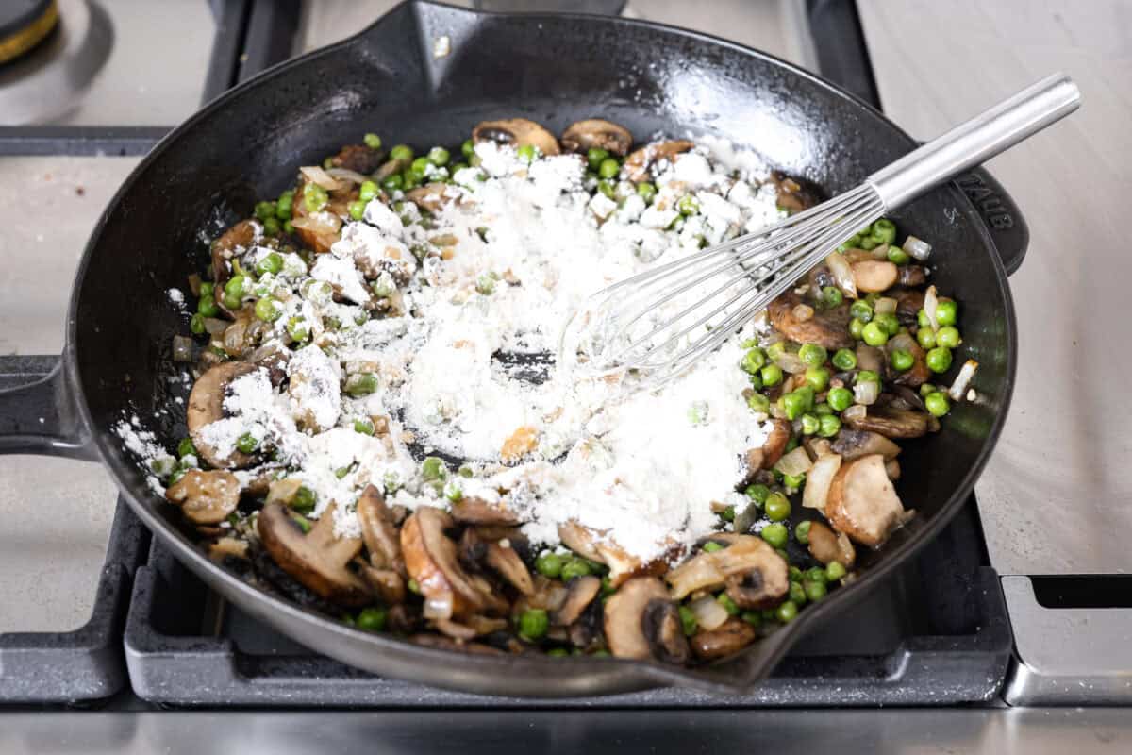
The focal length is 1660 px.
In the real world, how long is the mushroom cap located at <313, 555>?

42 millimeters

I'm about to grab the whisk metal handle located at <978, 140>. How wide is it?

13 millimeters

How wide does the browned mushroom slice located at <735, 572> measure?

21 millimeters

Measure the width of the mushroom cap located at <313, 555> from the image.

25 millimeters

